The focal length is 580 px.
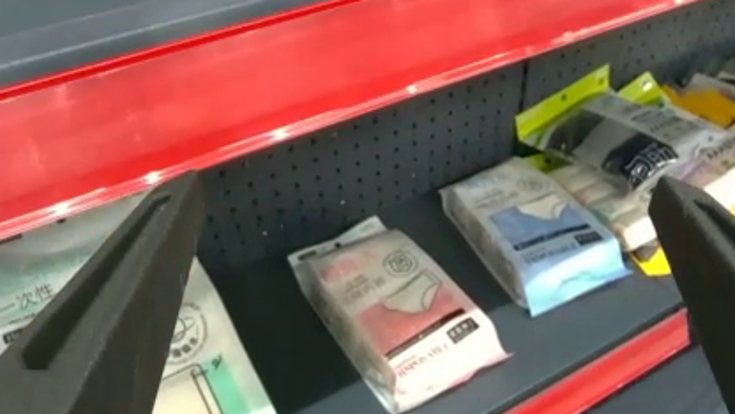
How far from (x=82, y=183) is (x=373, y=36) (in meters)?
0.110

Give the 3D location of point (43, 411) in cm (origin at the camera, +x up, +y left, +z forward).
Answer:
(-2.5, 4.0, 7.2)

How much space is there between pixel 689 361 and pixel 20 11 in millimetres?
1013

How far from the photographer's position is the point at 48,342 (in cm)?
8.5

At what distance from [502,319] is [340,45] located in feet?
1.426

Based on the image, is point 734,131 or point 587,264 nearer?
point 587,264

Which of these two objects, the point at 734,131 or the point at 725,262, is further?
the point at 734,131

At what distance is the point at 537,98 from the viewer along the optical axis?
2.410 feet

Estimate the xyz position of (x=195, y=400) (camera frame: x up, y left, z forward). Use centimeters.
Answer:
(-15.2, 13.5, 46.2)

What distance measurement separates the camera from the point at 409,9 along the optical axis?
8.42 inches

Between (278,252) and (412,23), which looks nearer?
(412,23)

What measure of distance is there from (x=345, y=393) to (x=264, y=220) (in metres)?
0.217

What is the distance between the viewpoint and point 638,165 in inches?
24.76

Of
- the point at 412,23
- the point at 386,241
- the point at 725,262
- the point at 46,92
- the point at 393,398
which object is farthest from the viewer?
the point at 386,241

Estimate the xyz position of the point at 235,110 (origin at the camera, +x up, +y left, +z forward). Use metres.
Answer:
(0.033, 0.045, 0.203)

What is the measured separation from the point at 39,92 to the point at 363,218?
1.758ft

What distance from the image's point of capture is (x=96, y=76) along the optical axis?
18.4 centimetres

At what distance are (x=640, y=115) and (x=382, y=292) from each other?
1.247 ft

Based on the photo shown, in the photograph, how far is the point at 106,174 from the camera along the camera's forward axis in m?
0.193

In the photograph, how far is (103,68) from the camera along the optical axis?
0.603 feet

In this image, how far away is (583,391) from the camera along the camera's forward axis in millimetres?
559

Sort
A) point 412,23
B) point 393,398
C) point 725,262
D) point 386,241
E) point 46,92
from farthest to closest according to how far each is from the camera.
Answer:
point 386,241 → point 393,398 → point 412,23 → point 46,92 → point 725,262

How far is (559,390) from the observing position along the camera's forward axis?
0.545 meters
